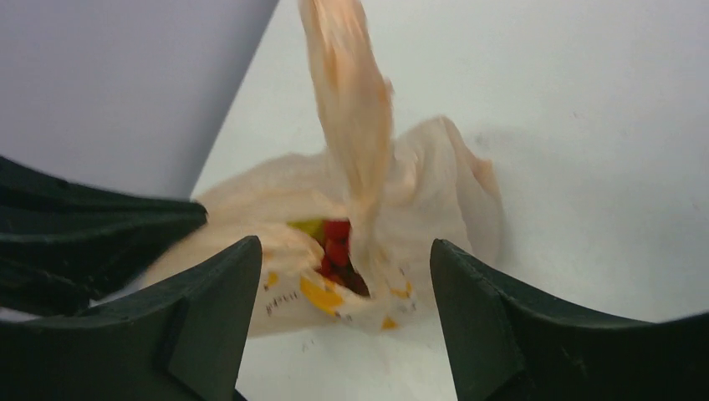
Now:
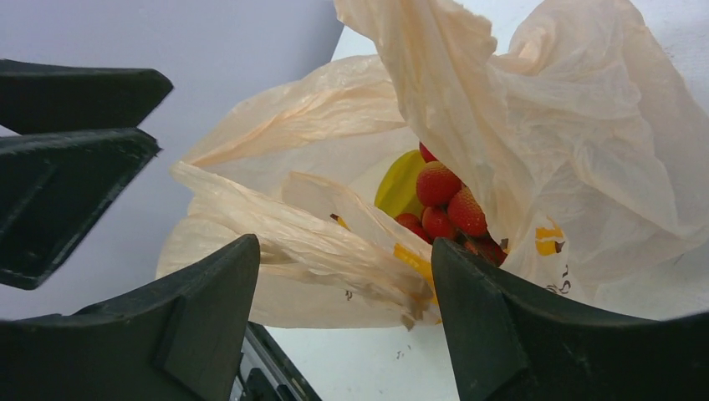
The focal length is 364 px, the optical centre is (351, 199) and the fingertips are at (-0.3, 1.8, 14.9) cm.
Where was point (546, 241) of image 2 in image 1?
[401, 292]
